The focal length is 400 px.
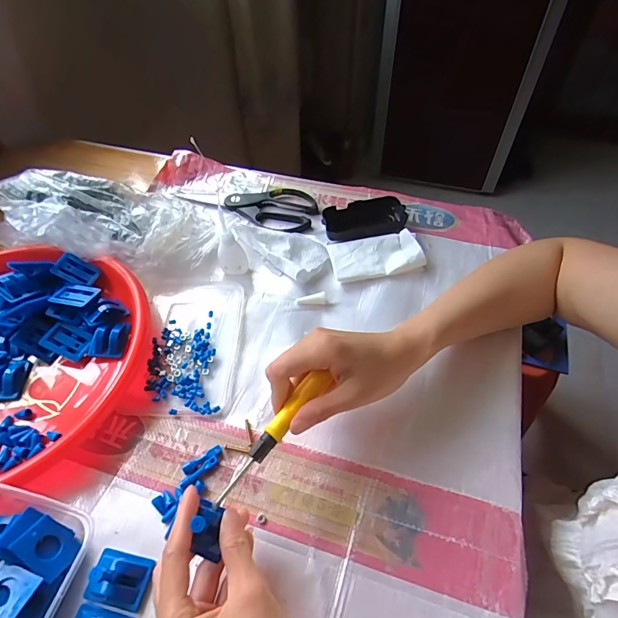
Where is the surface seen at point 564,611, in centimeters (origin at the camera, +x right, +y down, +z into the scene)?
(23.0, 27.3, 36.1)

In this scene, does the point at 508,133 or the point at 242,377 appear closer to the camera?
the point at 242,377

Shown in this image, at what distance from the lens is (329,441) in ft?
1.224

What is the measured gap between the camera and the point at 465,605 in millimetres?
295

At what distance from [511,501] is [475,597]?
82 mm

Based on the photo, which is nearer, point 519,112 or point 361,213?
point 361,213

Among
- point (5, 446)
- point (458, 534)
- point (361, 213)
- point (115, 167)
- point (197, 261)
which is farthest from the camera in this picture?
point (115, 167)

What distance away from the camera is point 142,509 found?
34.4 centimetres

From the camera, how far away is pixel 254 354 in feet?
1.423

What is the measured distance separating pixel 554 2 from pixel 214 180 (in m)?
1.815

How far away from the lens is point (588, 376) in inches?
52.14

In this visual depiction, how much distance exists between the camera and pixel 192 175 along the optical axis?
2.145ft

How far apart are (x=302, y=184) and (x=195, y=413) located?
395mm

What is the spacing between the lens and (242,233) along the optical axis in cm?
53.4

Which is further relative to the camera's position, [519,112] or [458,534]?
[519,112]

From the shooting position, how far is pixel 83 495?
0.351m

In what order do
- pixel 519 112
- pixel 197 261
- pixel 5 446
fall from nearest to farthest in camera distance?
pixel 5 446, pixel 197 261, pixel 519 112

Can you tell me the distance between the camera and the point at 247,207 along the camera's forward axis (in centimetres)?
57.2

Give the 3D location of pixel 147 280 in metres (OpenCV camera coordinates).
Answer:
(-0.199, -0.036, 0.493)

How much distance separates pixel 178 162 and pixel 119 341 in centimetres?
34.3

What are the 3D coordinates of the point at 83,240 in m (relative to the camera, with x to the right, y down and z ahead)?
(-0.251, -0.076, 0.445)

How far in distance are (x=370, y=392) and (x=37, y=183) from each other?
489mm

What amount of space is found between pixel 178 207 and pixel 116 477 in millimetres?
321
